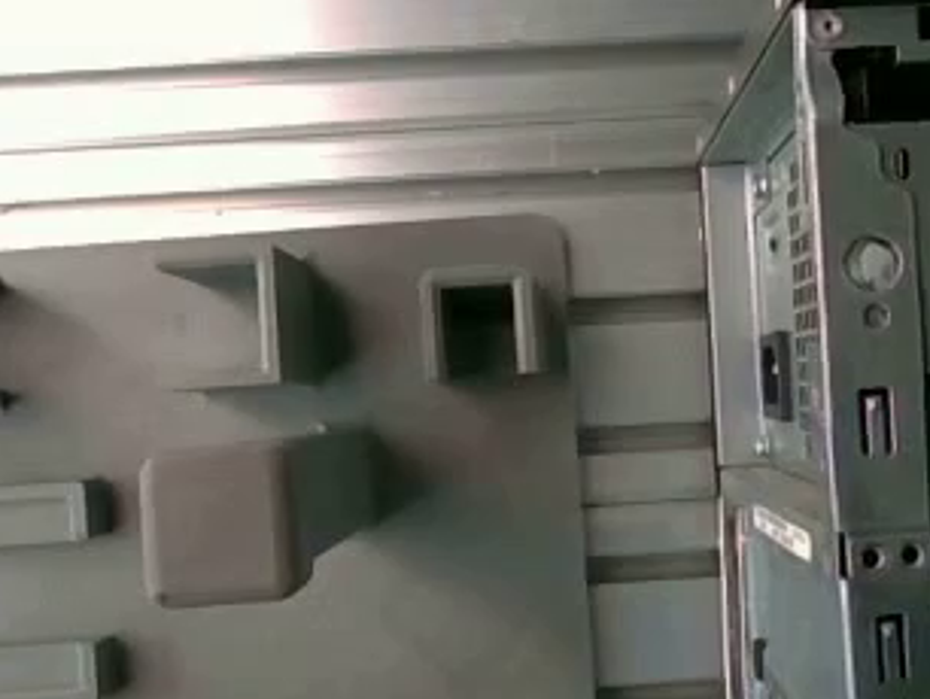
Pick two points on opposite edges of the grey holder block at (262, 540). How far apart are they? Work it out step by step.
Actual span ≈ 3.0 cm
Endpoints: (250, 441), (270, 601)
Apparent span = √((270 - 250)² + (601 - 441)²) = 161 px
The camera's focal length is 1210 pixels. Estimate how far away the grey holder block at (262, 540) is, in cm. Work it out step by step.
Distance from the camera = focal length · actual span / apparent span = 1210 · 3.0 / 161 = 22.5 cm
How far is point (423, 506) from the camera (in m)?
0.36
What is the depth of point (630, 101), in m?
0.38
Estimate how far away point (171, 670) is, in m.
0.36
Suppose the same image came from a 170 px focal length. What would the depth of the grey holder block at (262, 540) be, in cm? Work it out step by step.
Distance from the camera = focal length · actual span / apparent span = 170 · 3.0 / 161 = 3.2 cm
